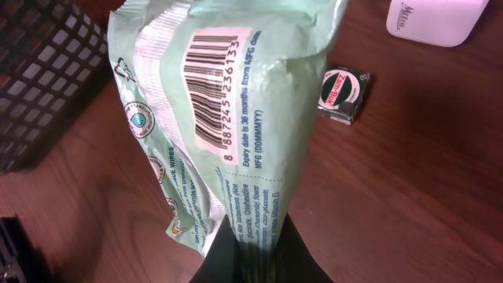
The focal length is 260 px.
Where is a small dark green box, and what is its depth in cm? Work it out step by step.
Location: (344, 93)
Endpoints: (334, 118), (350, 69)
Apparent size = √((350 − 334)² + (118 − 69)²) = 52 px
Actual size ≈ 6.4 cm
Distance from the camera = focal length × actual size ÷ apparent size = 260 × 6.4 ÷ 52 = 32.0 cm
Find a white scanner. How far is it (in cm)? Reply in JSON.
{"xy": [432, 19], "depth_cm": 29.0}
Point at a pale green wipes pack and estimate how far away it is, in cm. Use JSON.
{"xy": [228, 110], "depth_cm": 6.0}
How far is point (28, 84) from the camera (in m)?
0.415
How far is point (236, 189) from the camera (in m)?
0.068
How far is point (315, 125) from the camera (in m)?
0.337
